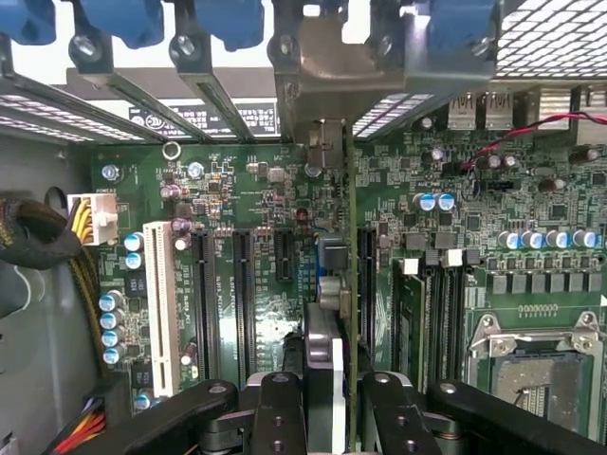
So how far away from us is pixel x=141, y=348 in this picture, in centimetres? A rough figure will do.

19 cm

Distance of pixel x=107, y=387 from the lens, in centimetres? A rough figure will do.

18 cm

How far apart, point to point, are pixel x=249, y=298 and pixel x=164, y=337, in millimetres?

45 mm

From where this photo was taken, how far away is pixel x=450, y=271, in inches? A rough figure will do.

8 in

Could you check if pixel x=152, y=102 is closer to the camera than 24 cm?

yes

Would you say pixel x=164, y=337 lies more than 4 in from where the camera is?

yes

